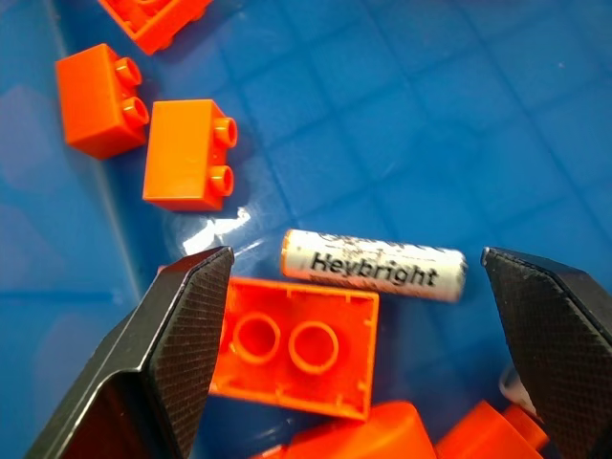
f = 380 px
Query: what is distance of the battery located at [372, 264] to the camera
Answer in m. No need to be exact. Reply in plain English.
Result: In camera coordinates, the battery located at [372, 264] has a depth of 0.11 meters.
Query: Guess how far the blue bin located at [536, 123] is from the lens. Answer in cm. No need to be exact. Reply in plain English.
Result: The camera is separated from the blue bin located at [536, 123] by 12 centimeters.
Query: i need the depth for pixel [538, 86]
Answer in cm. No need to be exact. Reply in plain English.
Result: The camera is separated from pixel [538, 86] by 12 centimeters.
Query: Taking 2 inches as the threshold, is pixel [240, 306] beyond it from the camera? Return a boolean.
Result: true
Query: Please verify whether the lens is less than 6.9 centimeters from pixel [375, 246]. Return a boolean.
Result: false
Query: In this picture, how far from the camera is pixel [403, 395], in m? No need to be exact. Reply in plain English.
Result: The range from the camera to pixel [403, 395] is 0.11 meters.
